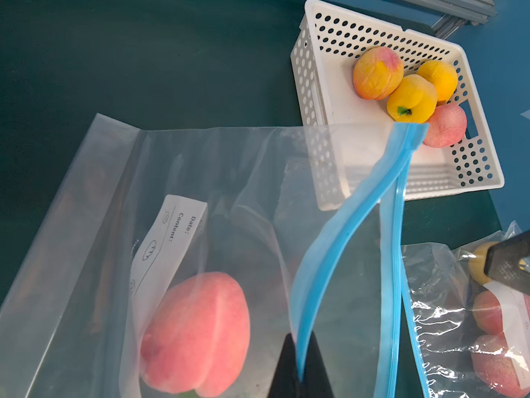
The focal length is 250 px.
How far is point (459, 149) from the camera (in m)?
0.47
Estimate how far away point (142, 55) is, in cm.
28.5
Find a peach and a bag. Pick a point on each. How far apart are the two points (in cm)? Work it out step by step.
Peach: at (379, 65), depth ~ 37.7 cm
Bag: at (480, 329), depth ~ 35.9 cm
Difference in the image plane ~ 38.8 cm
Depth difference = 37.7 - 35.9 = 1.8 cm
Total distance = sqrt(difference in the image plane**2 + depth difference**2) = sqrt(38.8**2 + 1.8**2) = 38.8 cm
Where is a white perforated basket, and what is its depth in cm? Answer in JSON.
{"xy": [456, 169], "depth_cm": 46.8}
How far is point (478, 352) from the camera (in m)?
0.35
